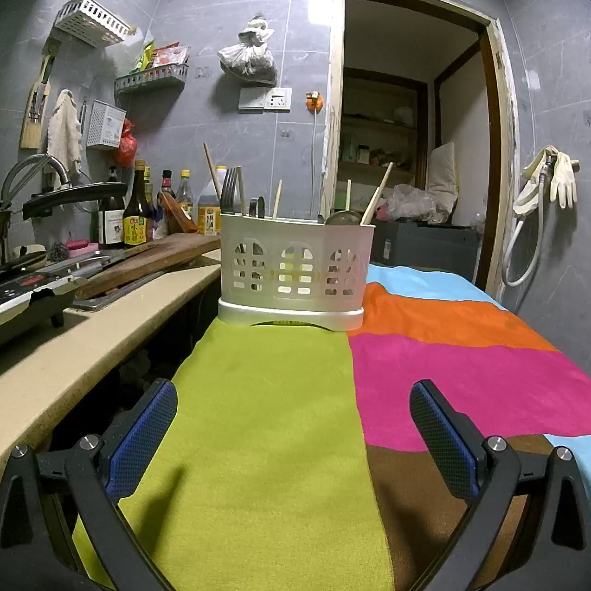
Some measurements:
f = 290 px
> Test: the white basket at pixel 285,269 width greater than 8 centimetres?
Yes.
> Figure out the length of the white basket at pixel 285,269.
17.5 centimetres.
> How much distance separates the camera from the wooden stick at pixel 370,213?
34.6 centimetres.
